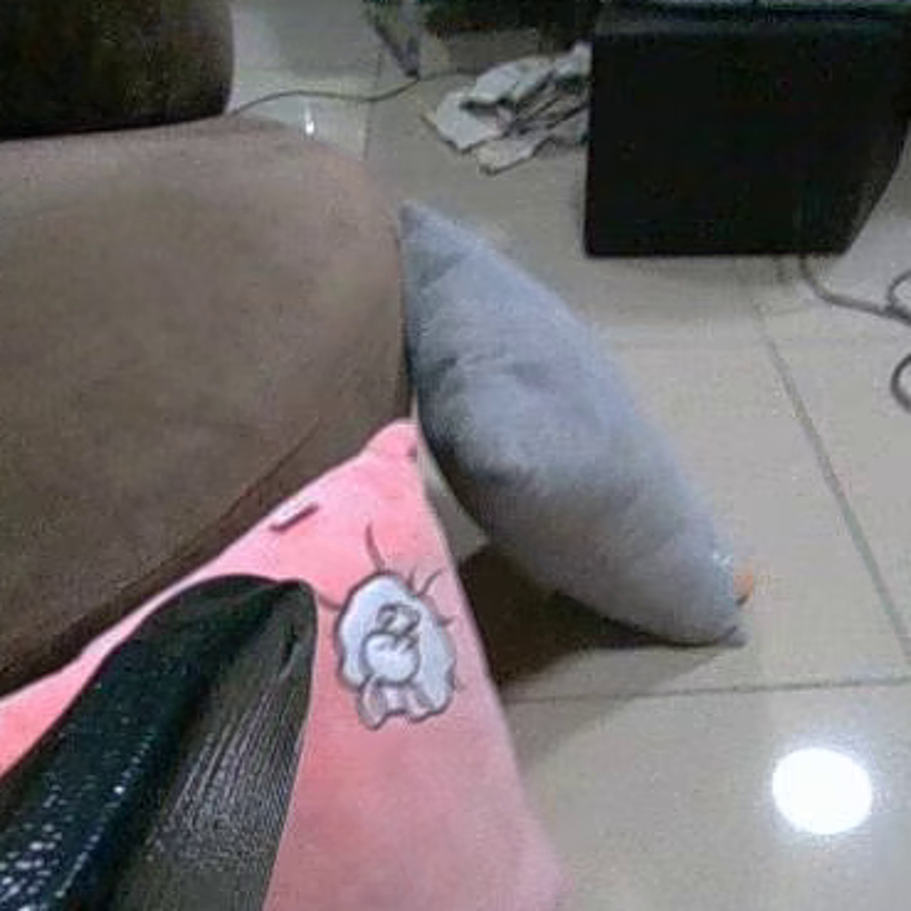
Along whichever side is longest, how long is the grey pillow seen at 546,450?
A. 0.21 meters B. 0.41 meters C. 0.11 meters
B
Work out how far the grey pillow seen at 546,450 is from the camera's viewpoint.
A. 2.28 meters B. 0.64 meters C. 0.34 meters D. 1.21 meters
B
